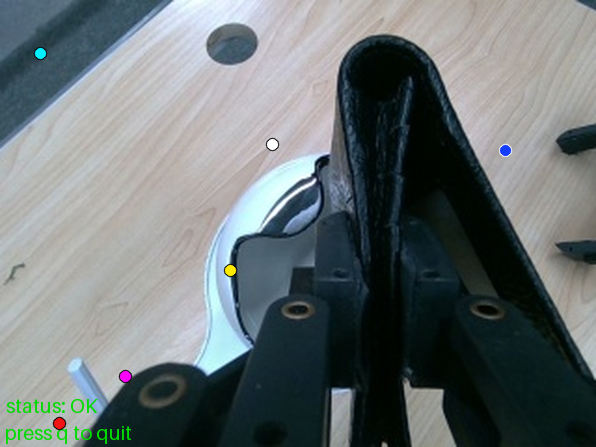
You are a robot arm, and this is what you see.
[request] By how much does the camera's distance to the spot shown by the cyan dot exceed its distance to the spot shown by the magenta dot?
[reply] ~86.5 centimetres.
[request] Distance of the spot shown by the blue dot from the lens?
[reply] ~33.6 centimetres.
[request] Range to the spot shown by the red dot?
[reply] ~29.5 centimetres.
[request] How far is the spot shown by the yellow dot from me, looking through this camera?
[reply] ~21.3 centimetres.
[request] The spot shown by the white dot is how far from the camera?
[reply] ~35.4 centimetres.
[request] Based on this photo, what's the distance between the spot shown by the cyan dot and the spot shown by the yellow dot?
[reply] ~127.3 centimetres.
